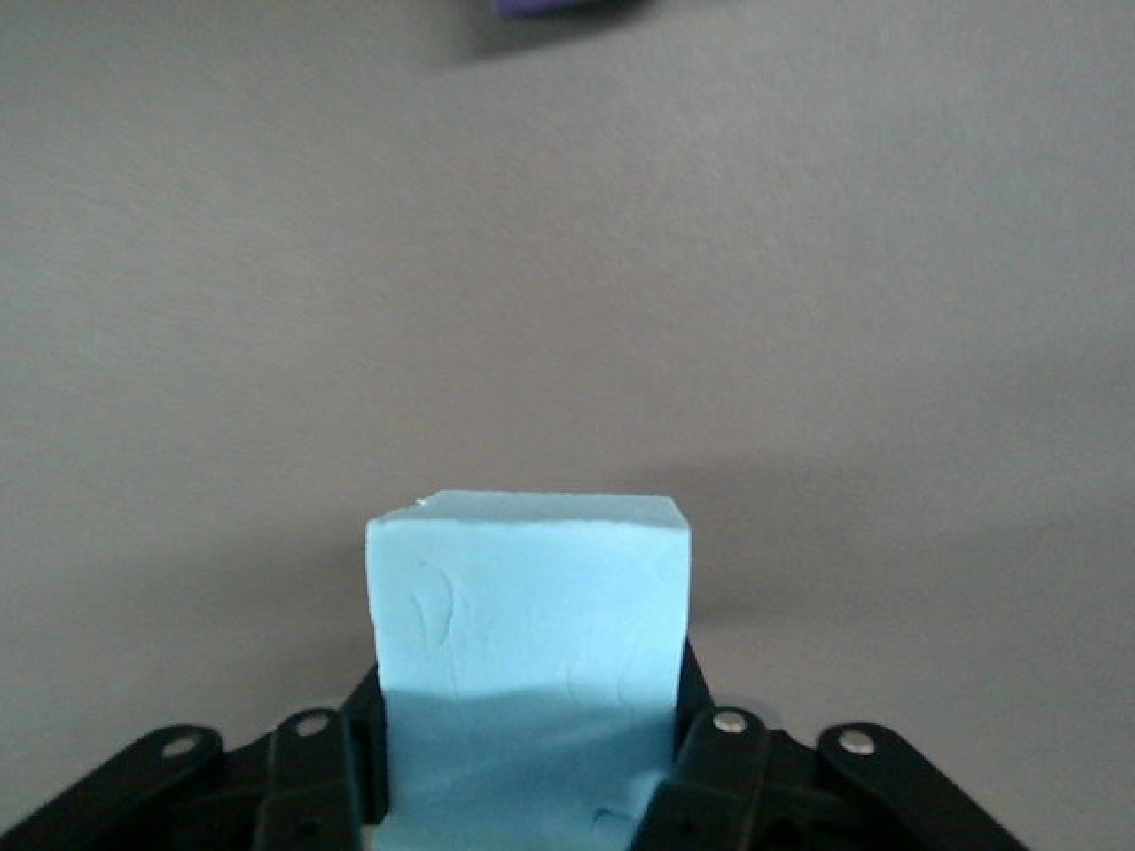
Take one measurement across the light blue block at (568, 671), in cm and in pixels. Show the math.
Physical size: about 5.2 cm
Edges: (380, 671), (678, 671)
Size in the image = 678 - 380 = 298 px
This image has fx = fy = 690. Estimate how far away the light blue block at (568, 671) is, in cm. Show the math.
Depth = focal length * physical size / size in the image = 690 * 5.2 / 298 = 12.0 cm
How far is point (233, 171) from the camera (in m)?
0.236
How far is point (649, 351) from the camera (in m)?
0.246
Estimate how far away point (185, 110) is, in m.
0.233
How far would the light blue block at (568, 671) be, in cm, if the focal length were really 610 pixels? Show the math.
Depth = focal length * physical size / size in the image = 610 * 5.2 / 298 = 10.6 cm
